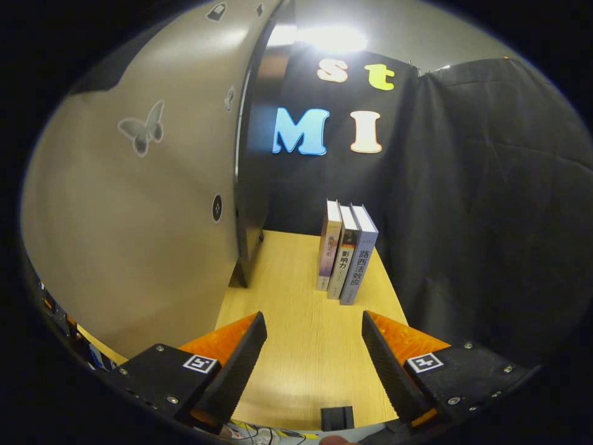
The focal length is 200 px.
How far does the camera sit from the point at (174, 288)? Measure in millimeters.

160 mm

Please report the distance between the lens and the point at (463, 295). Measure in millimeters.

518 mm

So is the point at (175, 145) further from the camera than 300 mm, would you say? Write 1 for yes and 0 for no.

0

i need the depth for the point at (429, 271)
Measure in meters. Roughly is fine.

0.69 m

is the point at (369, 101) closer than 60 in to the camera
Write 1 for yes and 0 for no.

1

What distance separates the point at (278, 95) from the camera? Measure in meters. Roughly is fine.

0.56 m

